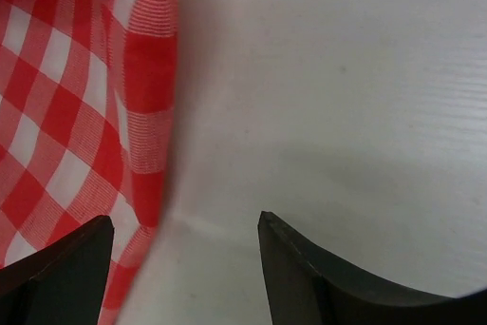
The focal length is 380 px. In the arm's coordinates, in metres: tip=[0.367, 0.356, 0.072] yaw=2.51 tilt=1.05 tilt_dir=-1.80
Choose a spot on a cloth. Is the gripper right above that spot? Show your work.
Cloth: at (39, 103)
Going straight down, the gripper lands at: (234, 215)
Offset right in the image ≈ -0.136 m
Offset up in the image ≈ 0.072 m
Image right, in the arm's axes = (cos(yaw), sin(yaw)) = (cos(2.51), sin(2.51)) = (-0.807, 0.590)
Image up, in the arm's axes = (-sin(yaw), cos(yaw)) = (-0.590, -0.807)
Move = offset right · image right + offset up · image up = -0.136 · (-0.807, 0.590) + 0.072 · (-0.590, -0.807) = (0.067, -0.138) m
Goal = tip + move = (0.367, 0.356) + (0.067, -0.138) = (0.434, 0.218) m
Distance to move = √(0.067² + (-0.138)²) = 0.153 m
Lined up (within 0.02 m)? 0.153 ≥ 0.02, so no
